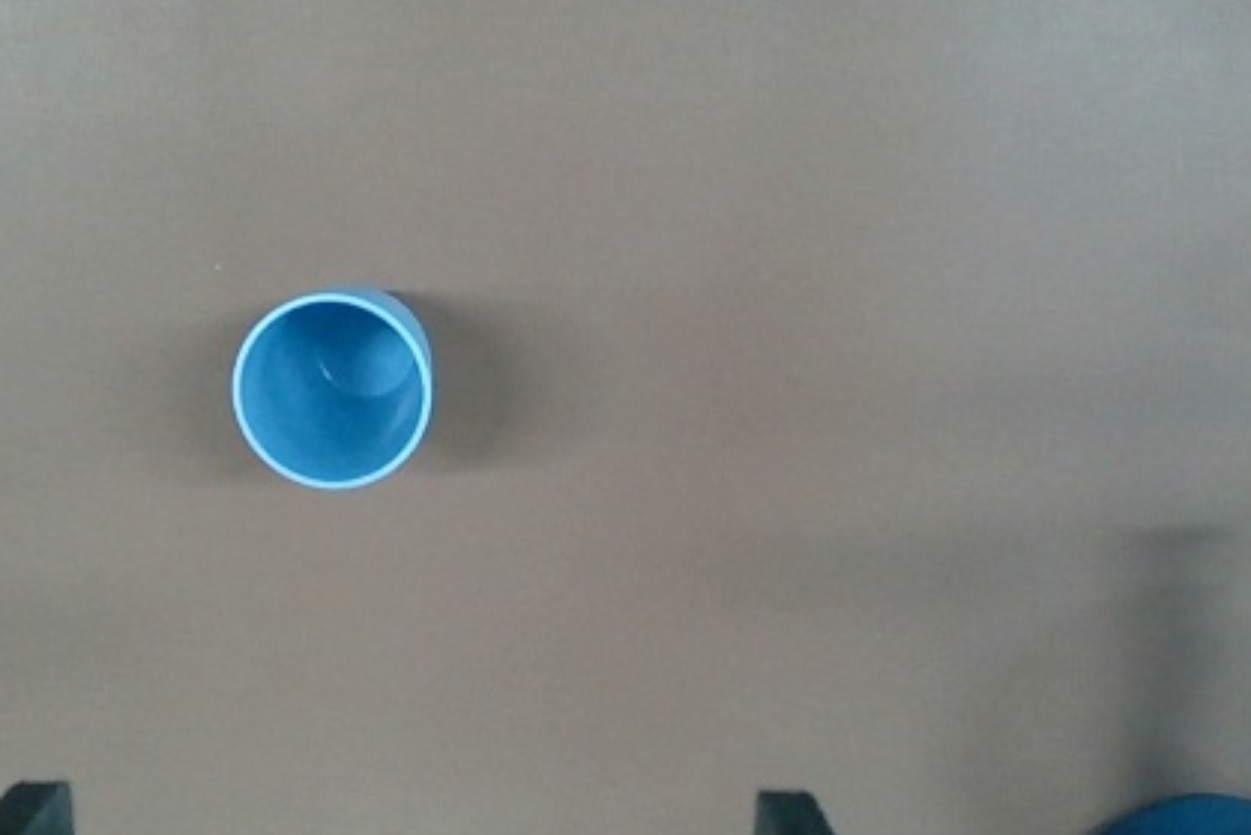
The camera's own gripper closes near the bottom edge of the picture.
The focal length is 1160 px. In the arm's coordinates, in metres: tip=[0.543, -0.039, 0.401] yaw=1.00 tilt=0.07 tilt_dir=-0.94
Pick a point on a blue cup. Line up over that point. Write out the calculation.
Blue cup: pixel (336, 363)
Where the gripper would land: (492, 368)
Offset right in the picture ~ -0.074 m
Offset up in the picture ~ 0.004 m
Picture right, in the arm's axes = (cos(yaw), sin(yaw)) = (cos(1.00), sin(1.00)) = (0.540, 0.841)
Picture up, in the arm's axes = (-sin(yaw), cos(yaw)) = (-0.841, 0.540)
Move = offset right * picture right + offset up * picture up = -0.074 * (0.540, 0.841) + 0.004 * (-0.841, 0.540) = (-0.043, -0.060) m
New position = tip + move = (0.543, -0.039) + (-0.043, -0.060) = (0.500, -0.099) m
Distance to move = sqrt((-0.043)**2 + (-0.060)**2) = 0.074 m
Lined up to begin with (within 0.02 m)? 0.074 >= 0.02, so no
